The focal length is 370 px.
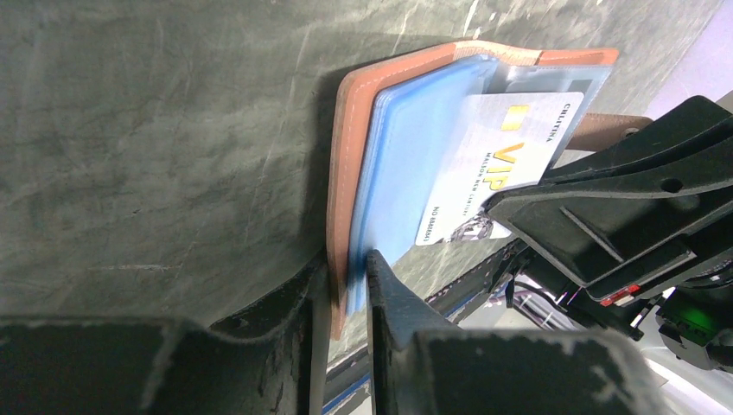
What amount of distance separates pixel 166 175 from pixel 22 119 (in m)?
0.03

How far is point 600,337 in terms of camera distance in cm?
3.4

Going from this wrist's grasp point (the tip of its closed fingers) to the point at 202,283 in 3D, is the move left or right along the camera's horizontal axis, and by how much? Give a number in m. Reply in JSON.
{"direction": "left", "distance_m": 0.043}

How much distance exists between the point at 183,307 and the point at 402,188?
8.0 cm

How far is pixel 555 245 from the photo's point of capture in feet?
0.66

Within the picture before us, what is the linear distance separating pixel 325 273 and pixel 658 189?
6.11 inches

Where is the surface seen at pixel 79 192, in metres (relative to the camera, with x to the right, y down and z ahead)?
(-0.056, -0.003, 0.072)

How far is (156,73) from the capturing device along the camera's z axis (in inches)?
2.74

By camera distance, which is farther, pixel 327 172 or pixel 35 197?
pixel 327 172

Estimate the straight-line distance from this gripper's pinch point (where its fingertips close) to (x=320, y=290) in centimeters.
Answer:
4.2

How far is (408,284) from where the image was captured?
24.7 cm

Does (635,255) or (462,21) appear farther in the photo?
(635,255)

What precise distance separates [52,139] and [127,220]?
0.02 meters

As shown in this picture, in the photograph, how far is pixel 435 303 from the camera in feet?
1.09

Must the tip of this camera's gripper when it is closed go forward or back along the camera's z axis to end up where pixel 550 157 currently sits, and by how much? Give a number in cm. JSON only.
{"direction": "forward", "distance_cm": 1.9}

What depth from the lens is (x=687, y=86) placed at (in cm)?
57.7

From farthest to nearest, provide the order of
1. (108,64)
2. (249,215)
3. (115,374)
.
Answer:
(249,215)
(108,64)
(115,374)

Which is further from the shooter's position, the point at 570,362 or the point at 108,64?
the point at 108,64

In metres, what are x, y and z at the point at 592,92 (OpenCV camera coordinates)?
(0.096, -0.049, 0.156)

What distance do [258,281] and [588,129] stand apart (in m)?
0.18

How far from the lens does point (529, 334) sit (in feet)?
0.11

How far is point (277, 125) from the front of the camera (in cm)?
9.6

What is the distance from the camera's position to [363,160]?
0.11 metres

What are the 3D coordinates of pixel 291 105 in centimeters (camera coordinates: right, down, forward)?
(-1.9, -2.7, 9.6)

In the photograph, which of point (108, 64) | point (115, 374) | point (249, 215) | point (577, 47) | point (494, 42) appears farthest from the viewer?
point (577, 47)

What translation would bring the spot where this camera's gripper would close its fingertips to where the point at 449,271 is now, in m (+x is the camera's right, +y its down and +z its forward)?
(0.075, 0.033, 0.154)
